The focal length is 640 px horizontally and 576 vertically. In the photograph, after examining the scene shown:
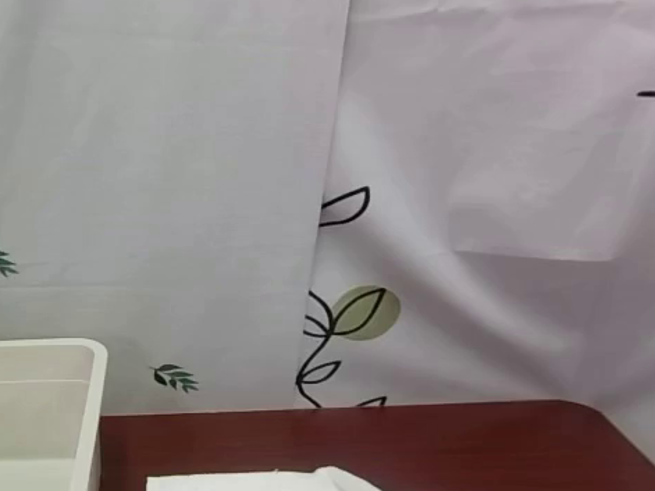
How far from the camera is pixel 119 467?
2.265 ft

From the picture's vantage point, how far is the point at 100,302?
69.7 centimetres

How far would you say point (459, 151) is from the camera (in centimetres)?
71.5

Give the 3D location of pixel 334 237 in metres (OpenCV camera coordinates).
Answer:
(0.005, -0.009, 0.738)

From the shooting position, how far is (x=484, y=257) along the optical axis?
2.492ft

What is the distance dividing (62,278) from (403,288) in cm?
38.4

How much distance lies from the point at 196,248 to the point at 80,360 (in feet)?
0.611

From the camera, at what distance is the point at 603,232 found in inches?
28.12

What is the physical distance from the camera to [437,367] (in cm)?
82.9

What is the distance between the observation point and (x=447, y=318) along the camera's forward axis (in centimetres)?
80.3

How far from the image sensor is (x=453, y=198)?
73.3 cm

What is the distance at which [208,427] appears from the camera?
0.814 meters

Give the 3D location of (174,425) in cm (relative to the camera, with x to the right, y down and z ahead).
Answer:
(-19.1, 26.2, 81.5)

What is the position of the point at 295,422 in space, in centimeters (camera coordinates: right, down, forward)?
(-3.5, 24.9, 82.3)
